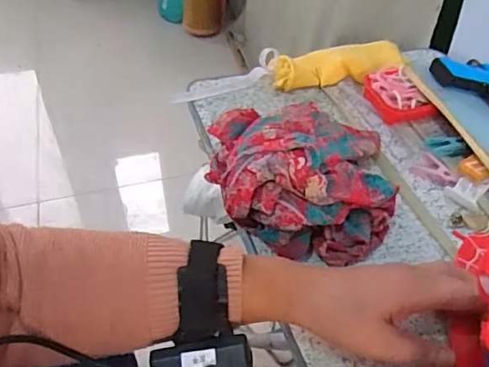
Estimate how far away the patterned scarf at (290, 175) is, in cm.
52.3
